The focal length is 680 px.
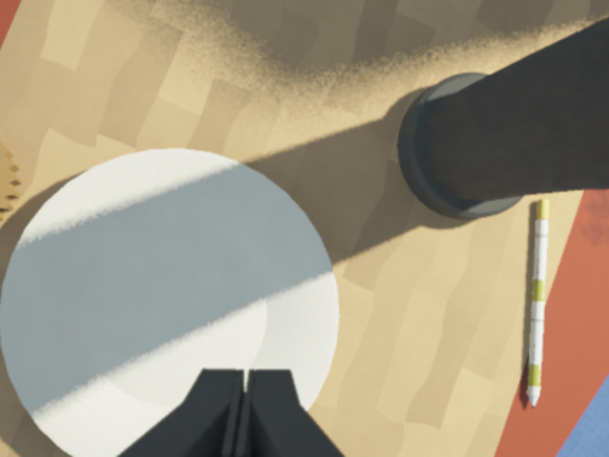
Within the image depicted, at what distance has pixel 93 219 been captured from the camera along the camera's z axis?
373mm

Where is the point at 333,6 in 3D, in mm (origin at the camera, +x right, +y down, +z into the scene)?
(18, -136, 425)

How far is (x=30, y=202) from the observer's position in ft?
1.24

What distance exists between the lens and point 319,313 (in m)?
0.40

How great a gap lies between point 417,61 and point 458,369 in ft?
0.64

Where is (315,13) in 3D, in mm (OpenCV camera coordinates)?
(6, -131, 422)

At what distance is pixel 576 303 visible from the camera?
454 millimetres

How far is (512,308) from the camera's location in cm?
44.2

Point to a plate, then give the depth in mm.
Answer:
(160, 295), 387 mm

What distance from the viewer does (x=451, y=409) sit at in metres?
0.43

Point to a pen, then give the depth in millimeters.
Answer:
(538, 301), 439 millimeters

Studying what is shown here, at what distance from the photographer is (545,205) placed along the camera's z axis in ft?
1.46

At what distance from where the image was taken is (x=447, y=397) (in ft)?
1.41
